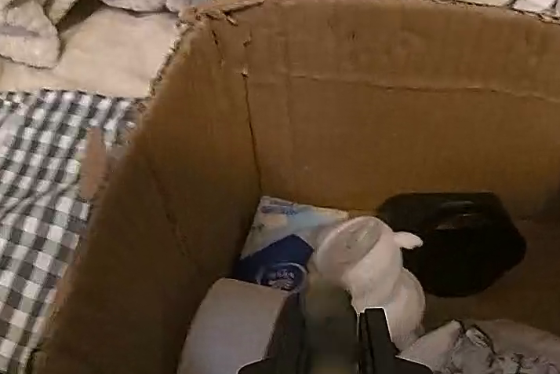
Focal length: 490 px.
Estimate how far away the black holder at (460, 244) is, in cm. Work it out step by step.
True size ≈ 6.5 cm
Edges: (428, 192), (487, 289)
Size in the image = √((487 - 428)² + (289 - 192)²) = 114 px
Depth = focal length × true size / size in the image = 490 × 6.5 / 114 = 27.9 cm
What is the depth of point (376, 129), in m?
0.241
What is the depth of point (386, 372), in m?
0.094
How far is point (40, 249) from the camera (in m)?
0.266
